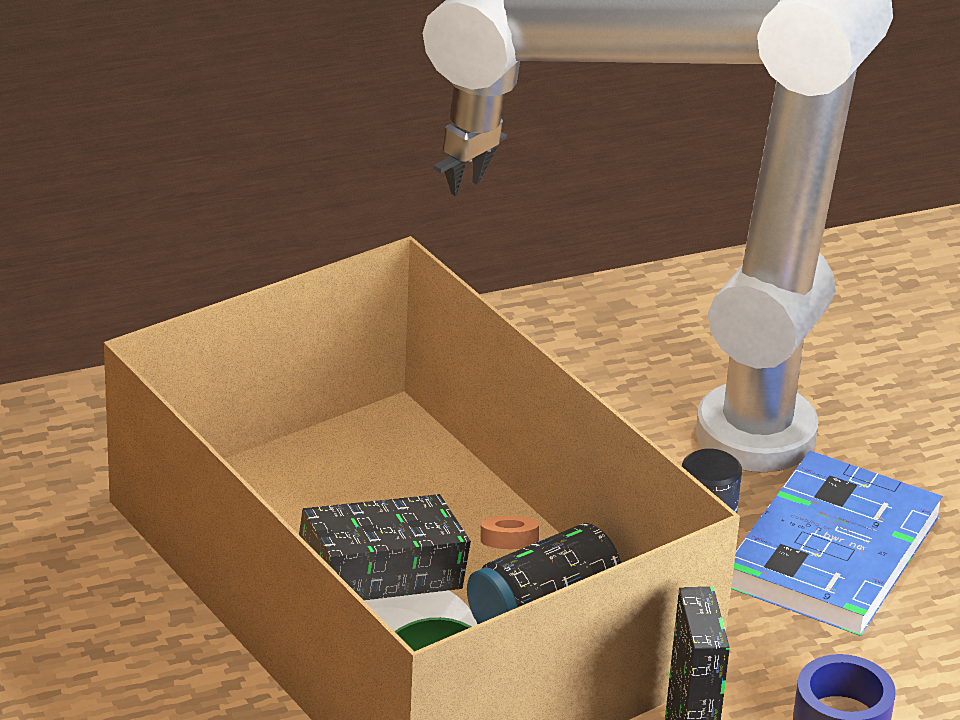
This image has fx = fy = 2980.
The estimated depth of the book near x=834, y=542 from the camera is 3.30 m.
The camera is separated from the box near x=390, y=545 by 3.17 m.
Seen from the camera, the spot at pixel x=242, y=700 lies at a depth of 3.09 m.
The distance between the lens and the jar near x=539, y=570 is 3.15 m.
